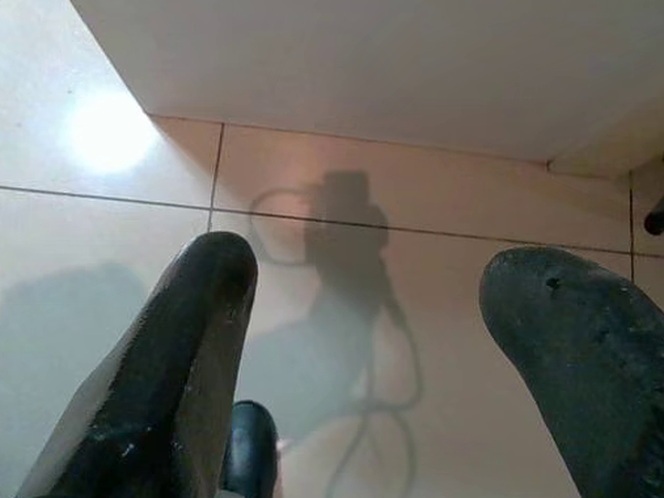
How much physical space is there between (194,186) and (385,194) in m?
0.251

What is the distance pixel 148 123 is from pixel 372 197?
0.311 metres

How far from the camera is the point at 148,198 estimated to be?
68.0 centimetres

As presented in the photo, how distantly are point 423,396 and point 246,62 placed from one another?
17.72 inches

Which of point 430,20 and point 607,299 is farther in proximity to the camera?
point 430,20

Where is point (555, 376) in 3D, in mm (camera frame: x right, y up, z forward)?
(35, -20, 81)

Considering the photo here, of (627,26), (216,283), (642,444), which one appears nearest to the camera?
(642,444)

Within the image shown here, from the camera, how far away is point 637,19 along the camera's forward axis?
0.409m

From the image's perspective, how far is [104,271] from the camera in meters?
0.665

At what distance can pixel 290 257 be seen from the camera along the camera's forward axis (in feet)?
2.241

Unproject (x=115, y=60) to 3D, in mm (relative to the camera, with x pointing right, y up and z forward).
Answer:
(-235, 205, 573)

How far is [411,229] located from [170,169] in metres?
0.325

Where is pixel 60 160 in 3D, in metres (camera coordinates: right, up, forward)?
(-0.347, 0.113, 0.678)

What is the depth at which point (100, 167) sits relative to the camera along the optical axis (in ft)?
2.232

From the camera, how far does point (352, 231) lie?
694mm

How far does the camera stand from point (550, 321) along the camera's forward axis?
81 mm

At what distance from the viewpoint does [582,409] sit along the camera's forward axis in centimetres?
7.4

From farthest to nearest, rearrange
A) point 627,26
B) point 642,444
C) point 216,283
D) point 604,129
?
point 604,129 → point 627,26 → point 216,283 → point 642,444

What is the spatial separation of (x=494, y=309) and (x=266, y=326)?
0.585 metres

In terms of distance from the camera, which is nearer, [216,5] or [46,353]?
[216,5]

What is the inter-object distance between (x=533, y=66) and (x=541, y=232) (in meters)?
0.287

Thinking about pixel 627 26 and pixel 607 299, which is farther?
pixel 627 26

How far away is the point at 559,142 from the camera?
2.155ft
